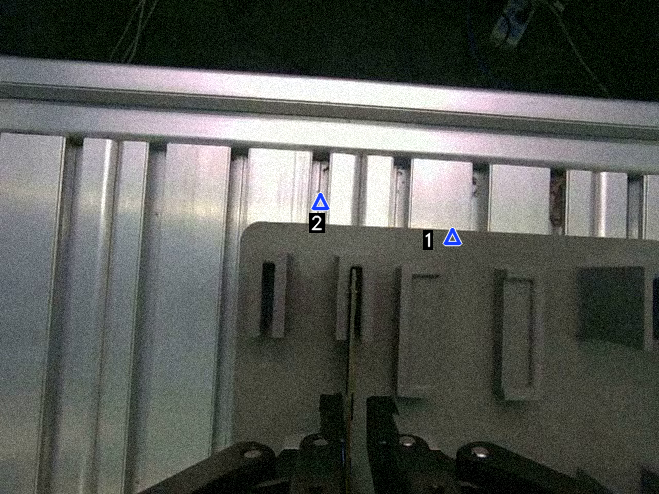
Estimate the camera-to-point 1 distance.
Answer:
19.2cm
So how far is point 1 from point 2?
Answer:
6.5cm
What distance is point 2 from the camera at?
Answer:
20.1cm
